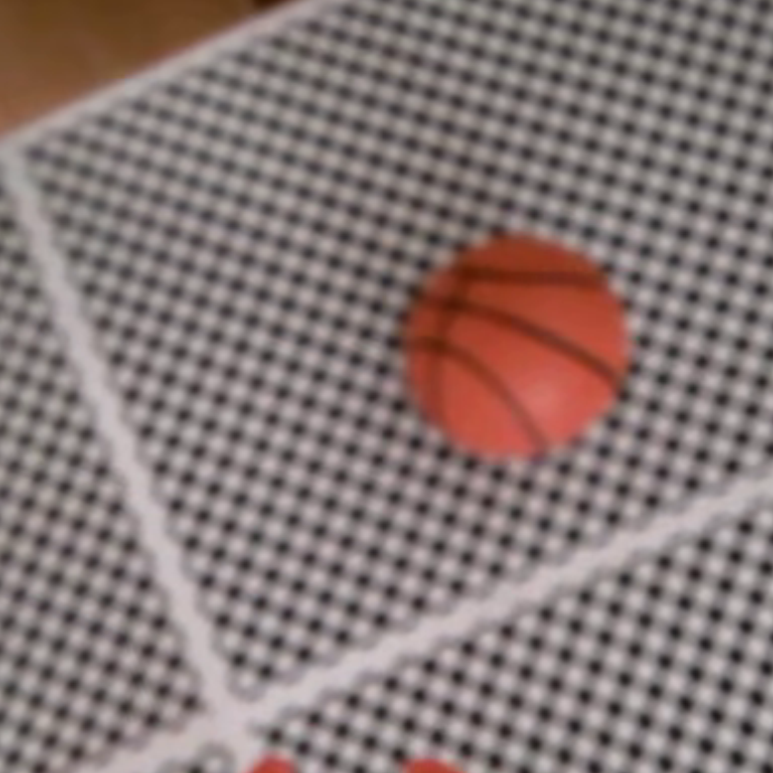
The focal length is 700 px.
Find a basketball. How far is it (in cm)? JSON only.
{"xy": [518, 345], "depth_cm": 16.8}
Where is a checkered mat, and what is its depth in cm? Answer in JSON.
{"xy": [43, 516], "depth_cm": 22.0}
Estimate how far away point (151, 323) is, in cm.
22.4
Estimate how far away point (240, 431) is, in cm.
22.6
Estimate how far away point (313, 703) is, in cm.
21.2
